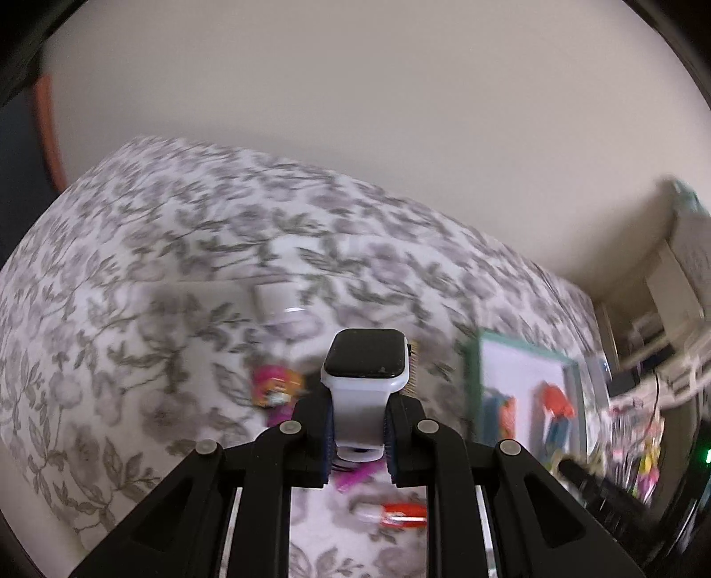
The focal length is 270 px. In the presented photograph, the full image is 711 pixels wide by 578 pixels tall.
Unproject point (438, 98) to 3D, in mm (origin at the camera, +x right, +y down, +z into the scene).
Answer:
(140, -344, 341)

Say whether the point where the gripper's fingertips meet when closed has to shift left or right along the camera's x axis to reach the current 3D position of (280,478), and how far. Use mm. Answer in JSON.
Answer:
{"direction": "left", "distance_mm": 17}

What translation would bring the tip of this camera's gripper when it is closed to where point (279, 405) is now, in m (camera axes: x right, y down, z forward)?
(-0.065, 0.053, 0.092)

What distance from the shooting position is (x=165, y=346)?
0.240m

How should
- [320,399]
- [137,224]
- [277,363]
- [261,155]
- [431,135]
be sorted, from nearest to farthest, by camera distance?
[320,399] < [277,363] < [137,224] < [431,135] < [261,155]

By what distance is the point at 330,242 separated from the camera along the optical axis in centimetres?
36.9

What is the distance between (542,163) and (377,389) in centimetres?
52.0

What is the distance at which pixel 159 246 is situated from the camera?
0.301 m

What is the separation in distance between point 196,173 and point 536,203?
65.1 cm

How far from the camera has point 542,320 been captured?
0.408 metres

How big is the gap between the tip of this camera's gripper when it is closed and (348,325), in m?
0.182

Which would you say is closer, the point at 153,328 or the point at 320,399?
the point at 320,399

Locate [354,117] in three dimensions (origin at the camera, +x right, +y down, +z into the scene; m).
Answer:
(0.001, -0.332, 0.400)

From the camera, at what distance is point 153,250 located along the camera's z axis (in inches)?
11.67

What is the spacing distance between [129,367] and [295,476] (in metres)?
0.273

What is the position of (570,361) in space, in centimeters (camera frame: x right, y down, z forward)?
(36.3, 9.3, 34.5)

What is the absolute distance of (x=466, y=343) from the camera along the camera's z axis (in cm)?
34.0

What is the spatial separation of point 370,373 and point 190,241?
339 millimetres

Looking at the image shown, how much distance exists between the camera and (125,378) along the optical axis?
0.206 m

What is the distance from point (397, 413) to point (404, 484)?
0.99 inches

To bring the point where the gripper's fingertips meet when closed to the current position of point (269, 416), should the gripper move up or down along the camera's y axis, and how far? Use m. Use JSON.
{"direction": "down", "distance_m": 0.071}

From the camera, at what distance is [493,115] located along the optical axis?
33.4 cm

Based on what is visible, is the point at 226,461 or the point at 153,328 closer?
the point at 226,461

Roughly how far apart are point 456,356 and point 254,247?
29.5 centimetres

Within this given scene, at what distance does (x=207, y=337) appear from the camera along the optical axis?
0.261m

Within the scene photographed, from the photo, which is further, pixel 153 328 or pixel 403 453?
pixel 153 328

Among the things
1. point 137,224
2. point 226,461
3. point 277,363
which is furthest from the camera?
point 137,224
